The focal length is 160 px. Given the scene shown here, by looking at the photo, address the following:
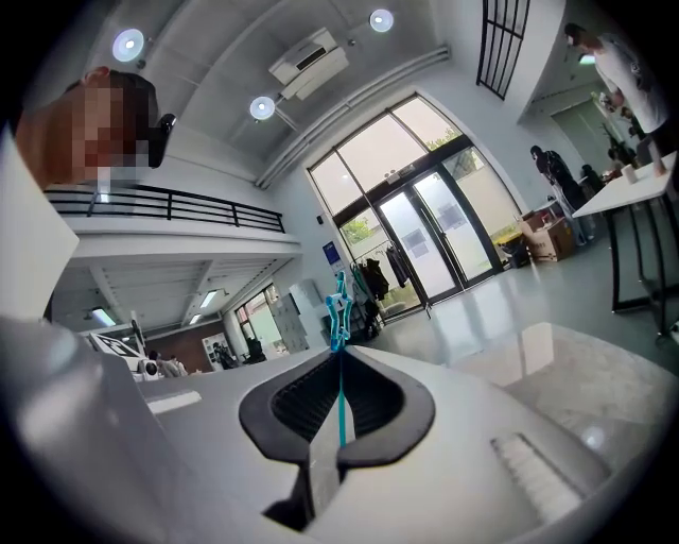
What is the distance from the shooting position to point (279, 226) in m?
3.919

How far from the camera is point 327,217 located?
3522 millimetres

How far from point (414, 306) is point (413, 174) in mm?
2679

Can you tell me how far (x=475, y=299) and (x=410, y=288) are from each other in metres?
1.252

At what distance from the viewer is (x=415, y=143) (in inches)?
110.23

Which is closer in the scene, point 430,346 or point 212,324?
point 430,346

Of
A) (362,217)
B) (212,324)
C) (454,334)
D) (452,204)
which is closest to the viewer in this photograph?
(454,334)

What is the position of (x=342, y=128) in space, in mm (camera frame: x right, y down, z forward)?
(6, -3340, 3160)

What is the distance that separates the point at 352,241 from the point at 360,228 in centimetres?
32.8

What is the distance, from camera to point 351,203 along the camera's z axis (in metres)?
3.478

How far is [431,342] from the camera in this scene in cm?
167.9

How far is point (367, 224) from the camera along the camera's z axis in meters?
3.397

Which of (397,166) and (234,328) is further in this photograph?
(234,328)

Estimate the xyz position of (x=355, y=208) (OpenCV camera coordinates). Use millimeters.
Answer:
(313, -1289, 3442)

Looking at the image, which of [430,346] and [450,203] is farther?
[450,203]

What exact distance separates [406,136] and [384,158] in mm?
757

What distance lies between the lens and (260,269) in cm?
426.9

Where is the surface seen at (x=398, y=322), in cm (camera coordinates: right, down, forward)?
(112.8, 111.2, 301.1)

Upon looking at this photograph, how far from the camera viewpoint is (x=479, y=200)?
2.365 m

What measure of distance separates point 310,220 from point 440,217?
2830 mm

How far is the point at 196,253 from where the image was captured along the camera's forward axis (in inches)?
72.70

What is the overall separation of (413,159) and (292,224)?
3205 millimetres

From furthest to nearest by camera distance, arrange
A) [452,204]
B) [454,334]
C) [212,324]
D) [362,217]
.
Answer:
[212,324], [362,217], [452,204], [454,334]
